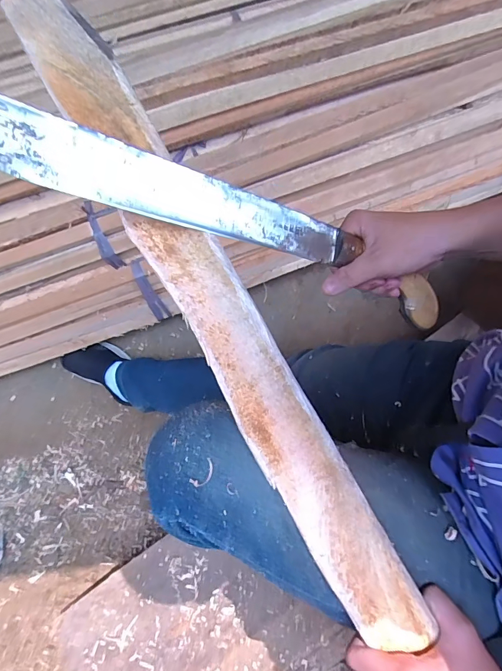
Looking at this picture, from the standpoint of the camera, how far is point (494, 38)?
0.695 meters

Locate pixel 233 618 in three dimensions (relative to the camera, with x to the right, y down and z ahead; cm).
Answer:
(-3.1, 47.7, 66.0)

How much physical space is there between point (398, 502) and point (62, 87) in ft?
1.438

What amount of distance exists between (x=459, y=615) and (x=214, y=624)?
48.9 cm

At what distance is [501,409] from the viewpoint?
0.339 meters

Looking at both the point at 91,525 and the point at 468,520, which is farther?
the point at 91,525

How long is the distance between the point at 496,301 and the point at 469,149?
0.313m

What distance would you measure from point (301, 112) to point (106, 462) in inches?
35.48

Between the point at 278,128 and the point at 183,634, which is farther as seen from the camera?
the point at 278,128

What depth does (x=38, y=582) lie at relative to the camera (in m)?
0.835

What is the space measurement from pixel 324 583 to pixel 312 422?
0.440ft

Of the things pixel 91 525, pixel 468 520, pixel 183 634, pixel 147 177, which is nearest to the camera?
pixel 147 177

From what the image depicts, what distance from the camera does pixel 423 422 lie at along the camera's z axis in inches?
18.60

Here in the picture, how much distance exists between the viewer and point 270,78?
65.6 cm

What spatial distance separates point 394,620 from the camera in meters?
0.313

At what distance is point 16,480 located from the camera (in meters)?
0.949

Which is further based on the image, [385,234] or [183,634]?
[183,634]

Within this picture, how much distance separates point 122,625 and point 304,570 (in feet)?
1.754

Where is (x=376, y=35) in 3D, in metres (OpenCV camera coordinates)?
(0.209, -0.504, 0.653)

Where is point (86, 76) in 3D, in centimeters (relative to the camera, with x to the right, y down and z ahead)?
(-12.7, -19.9, 29.2)

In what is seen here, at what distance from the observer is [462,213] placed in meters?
0.341

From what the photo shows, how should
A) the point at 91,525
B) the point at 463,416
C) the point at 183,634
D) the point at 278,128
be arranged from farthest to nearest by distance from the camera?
1. the point at 91,525
2. the point at 278,128
3. the point at 183,634
4. the point at 463,416

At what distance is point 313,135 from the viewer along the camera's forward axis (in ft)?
2.357
